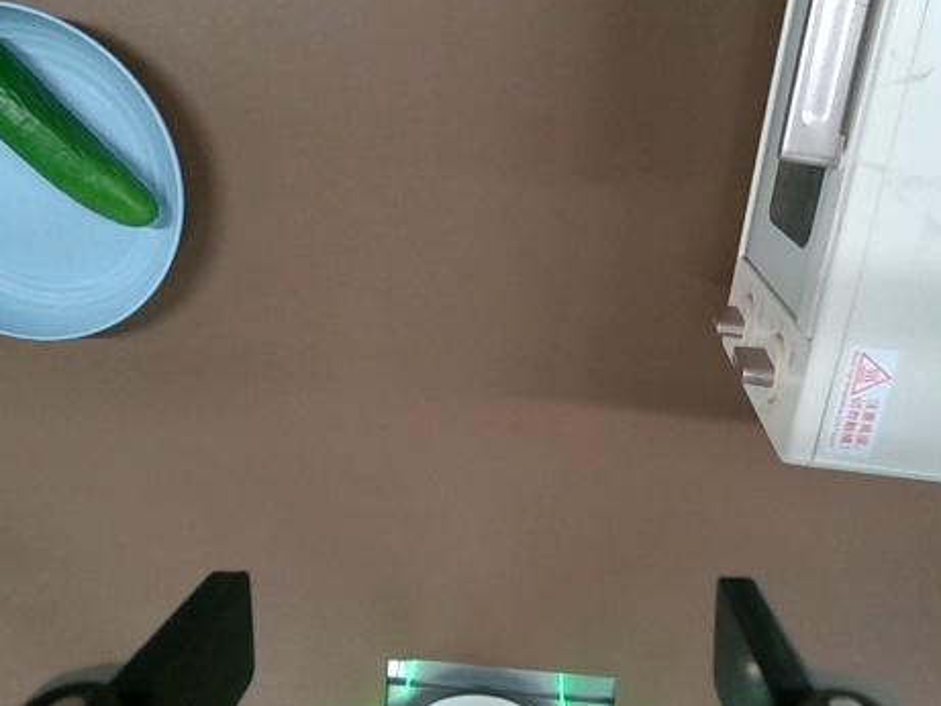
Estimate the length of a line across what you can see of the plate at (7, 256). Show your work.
Real span ≈ 22.3 cm
Edge pixels: (34, 9), (34, 337)
Span in pixels = 337 - 9 = 328 px
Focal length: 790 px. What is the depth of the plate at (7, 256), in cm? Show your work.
Distance from the camera = focal length * real span / span in pixels = 790 * 22.3 / 328 = 53.7 cm
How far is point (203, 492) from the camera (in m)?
0.620
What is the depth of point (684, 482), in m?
0.614
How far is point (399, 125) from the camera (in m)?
0.529
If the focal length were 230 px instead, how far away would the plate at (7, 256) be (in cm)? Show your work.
Distance from the camera = focal length * real span / span in pixels = 230 * 22.3 / 328 = 15.6 cm
